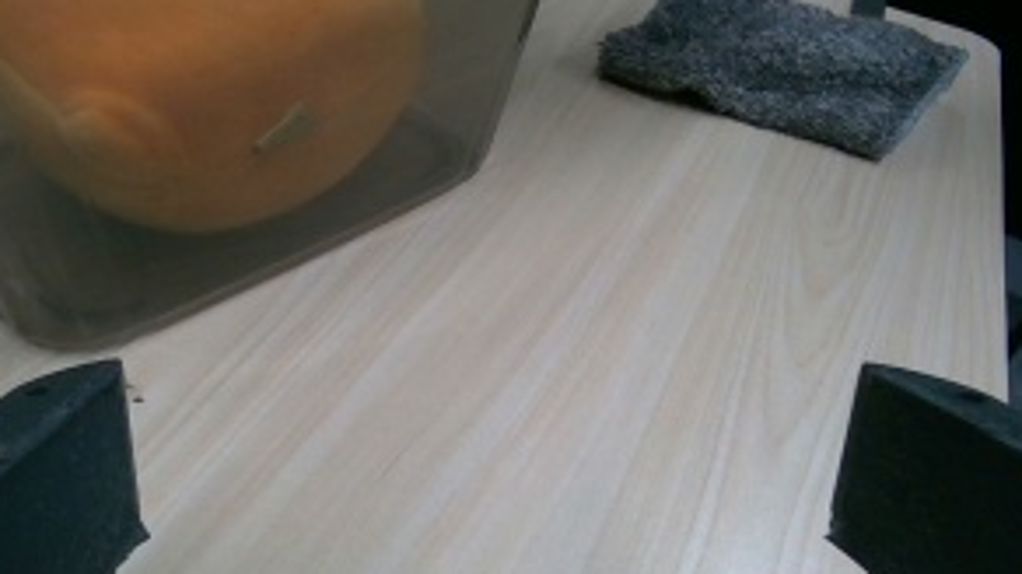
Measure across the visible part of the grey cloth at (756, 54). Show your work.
Actual span ≈ 15.0 cm
Endpoints: (643, 21), (928, 104)
Span in the image = √((928 - 643)² + (104 - 21)²) = 297 px
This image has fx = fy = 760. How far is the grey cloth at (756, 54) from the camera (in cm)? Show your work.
Distance = focal length · actual span / span in the image = 760 · 15.0 / 297 = 38.4 cm
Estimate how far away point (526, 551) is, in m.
0.199
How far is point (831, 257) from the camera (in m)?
0.305
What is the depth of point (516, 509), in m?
0.208
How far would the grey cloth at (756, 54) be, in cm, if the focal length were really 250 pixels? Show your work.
Distance = focal length · actual span / span in the image = 250 · 15.0 / 297 = 12.6 cm
